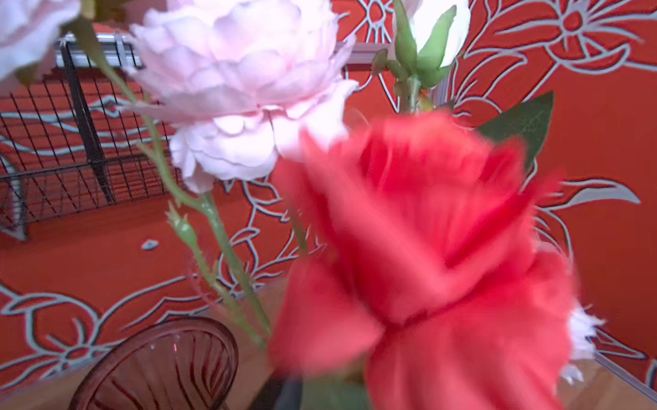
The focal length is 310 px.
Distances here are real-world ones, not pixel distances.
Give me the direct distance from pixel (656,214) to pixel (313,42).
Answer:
22.7 inches
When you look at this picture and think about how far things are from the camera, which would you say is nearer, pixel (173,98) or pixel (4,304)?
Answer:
Pixel (173,98)
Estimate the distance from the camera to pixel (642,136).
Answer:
15.2 inches
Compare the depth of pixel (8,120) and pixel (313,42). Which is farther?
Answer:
Pixel (8,120)
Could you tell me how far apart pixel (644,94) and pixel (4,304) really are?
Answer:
34.8 inches
